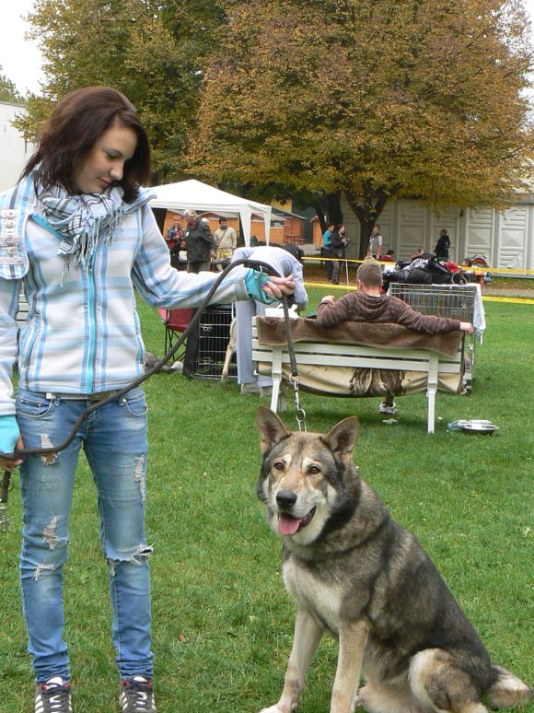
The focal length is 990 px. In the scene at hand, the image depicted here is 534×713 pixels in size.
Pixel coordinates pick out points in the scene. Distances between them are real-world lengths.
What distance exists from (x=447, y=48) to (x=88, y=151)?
29676 mm

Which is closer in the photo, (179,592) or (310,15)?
(179,592)

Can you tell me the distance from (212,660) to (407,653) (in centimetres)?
103

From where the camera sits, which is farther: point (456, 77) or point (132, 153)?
point (456, 77)

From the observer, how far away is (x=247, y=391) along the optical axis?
1100 cm

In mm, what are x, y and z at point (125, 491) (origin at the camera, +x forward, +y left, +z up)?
(3559, 516, -493)

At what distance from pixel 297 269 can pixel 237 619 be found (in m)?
1.82

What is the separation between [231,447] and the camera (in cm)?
828

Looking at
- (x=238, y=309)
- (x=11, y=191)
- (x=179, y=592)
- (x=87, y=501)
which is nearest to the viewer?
(x=11, y=191)

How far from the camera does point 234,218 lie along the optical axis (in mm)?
33428

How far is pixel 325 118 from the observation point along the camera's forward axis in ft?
103

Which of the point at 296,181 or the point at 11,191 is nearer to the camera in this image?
the point at 11,191

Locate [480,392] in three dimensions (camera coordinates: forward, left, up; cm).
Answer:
(1172, -252, -44)

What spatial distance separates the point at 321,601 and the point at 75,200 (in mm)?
1656

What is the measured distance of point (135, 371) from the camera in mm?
3527

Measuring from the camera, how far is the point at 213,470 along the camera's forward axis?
7477mm

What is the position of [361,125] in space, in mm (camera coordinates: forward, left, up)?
(31093, -2901, 7093)

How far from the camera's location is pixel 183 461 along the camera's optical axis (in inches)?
305

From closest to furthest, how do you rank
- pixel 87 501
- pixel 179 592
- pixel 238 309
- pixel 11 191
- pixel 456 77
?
pixel 11 191 → pixel 179 592 → pixel 87 501 → pixel 238 309 → pixel 456 77

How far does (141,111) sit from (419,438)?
91.2 ft

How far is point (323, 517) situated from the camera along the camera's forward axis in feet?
11.4

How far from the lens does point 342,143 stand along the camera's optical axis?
3077 centimetres

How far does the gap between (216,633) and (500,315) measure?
1941 cm
